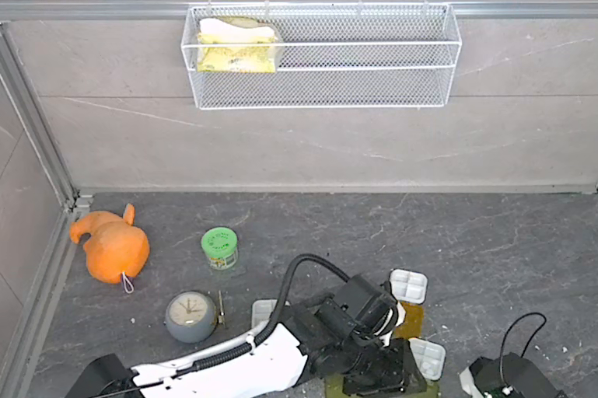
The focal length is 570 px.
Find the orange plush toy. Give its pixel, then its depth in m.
(116, 248), 1.030 m
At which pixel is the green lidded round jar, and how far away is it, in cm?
(219, 244), 107.6 cm
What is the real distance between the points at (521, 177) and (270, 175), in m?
0.552
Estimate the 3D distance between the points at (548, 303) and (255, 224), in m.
0.590
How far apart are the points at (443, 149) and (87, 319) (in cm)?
77.9
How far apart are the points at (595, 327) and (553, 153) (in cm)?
38.6
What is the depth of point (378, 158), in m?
1.207
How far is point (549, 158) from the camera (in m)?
1.206
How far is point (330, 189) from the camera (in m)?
1.246
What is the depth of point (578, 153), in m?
1.202
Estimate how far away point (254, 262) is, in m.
1.112
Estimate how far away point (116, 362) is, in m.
0.489
